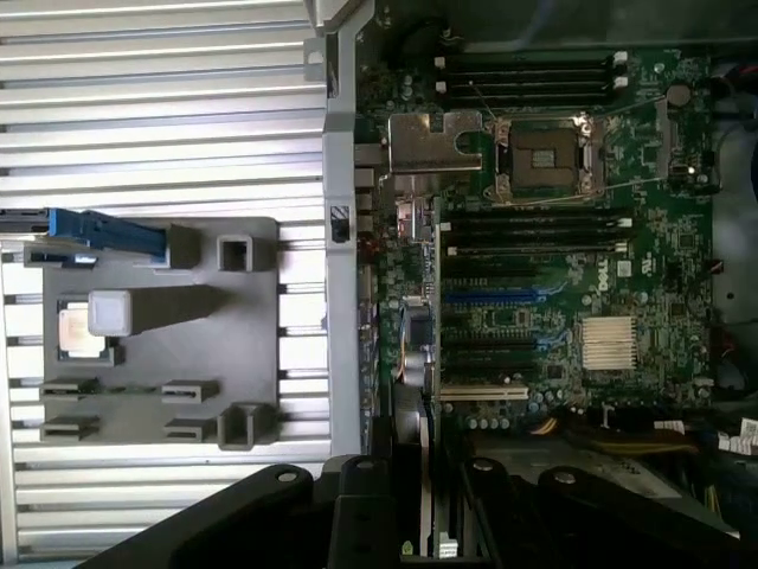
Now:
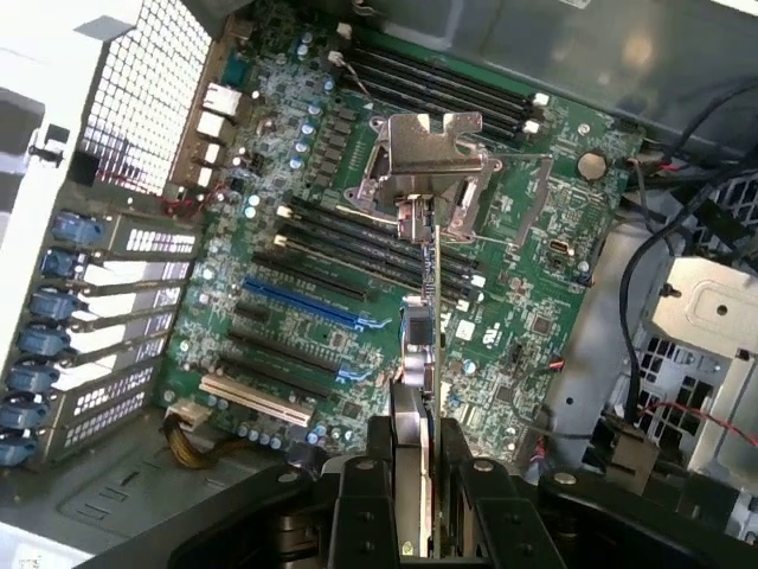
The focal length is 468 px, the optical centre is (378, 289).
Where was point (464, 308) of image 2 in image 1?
[624, 249]
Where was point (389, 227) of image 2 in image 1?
[530, 207]
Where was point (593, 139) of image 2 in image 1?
[670, 72]
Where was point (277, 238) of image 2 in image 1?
[450, 250]
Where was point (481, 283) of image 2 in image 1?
[629, 223]
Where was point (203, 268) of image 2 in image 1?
[387, 301]
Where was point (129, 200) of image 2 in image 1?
hidden
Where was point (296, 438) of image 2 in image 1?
[518, 412]
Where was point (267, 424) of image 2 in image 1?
[489, 411]
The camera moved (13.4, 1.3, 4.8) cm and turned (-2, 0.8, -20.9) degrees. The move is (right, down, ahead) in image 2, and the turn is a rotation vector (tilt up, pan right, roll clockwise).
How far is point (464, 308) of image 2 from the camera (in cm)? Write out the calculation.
Same point in image 1: (624, 249)
Lens distortion: small
Without the rotation = (624, 249) rotated by (2, -0.8, 20.9) degrees = (617, 322)
Parallax in x = 617 − 464 = 153 px
Pixels from centre = 617 − 378 = 239 px
Depth = (focal length × move right − pixels from centre × move ahead) ÷ parallax = (468 × 13.4 − 239 × 4.8) ÷ 153 = (6271.2 − 1147.2) ÷ 153 = 5124 ÷ 153 = 33.5 cm
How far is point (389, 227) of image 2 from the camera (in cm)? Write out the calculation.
Same point in image 1: (530, 207)
Lens distortion: small
Without the rotation = (530, 207) rotated by (2, -0.8, 20.9) degrees = (546, 249)
Parallax in x = 546 − 389 = 157 px
Pixels from centre = 546 − 378 = 168 px
Depth = (focal length × move right − pixels from centre × move ahead) ÷ parallax = (468 × 13.4 − 168 × 4.8) ÷ 157 = (6271.2 − 806.4) ÷ 157 = 5464.8 ÷ 157 = 34.8 cm
